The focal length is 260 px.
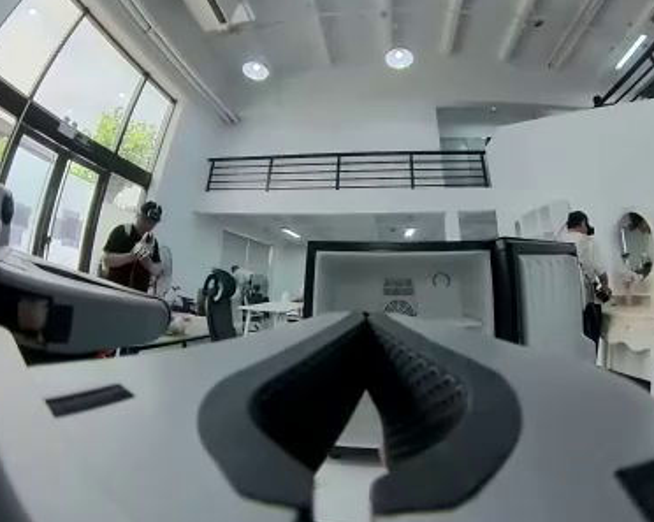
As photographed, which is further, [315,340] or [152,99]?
[152,99]

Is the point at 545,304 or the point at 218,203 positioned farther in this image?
the point at 218,203

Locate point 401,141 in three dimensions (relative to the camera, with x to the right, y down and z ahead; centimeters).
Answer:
(137.9, -220.1, 444.8)

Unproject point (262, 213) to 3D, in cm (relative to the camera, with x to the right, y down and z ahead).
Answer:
(-122.4, -85.9, 497.9)

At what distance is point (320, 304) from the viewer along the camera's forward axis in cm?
59.6

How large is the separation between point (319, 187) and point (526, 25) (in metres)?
5.39

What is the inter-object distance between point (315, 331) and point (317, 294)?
484 millimetres

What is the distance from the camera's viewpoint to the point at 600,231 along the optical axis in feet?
5.66

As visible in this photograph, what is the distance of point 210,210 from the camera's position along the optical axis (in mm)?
5228

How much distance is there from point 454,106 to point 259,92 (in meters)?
4.41

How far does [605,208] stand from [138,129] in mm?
6675

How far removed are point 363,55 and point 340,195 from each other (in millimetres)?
3130

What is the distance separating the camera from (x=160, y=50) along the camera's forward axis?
3359mm

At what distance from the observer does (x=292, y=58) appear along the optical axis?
458.7 cm

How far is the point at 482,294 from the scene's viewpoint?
51.9 cm

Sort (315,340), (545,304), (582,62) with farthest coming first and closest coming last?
(582,62)
(545,304)
(315,340)

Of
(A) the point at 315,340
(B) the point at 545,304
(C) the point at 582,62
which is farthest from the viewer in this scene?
(C) the point at 582,62

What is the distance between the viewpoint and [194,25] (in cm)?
355.4

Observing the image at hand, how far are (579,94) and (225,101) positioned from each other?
8.10 metres

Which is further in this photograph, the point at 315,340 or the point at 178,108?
the point at 178,108

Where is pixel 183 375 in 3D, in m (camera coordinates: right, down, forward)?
(-0.038, 0.032, 0.069)

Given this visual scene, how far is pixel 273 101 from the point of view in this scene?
16.863ft

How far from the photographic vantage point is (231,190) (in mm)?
5152
